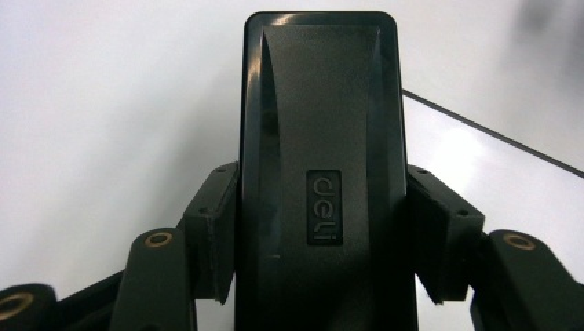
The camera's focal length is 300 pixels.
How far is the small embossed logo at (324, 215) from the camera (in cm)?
7.6
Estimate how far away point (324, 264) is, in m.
0.07
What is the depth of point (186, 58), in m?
0.19
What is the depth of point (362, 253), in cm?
7.6
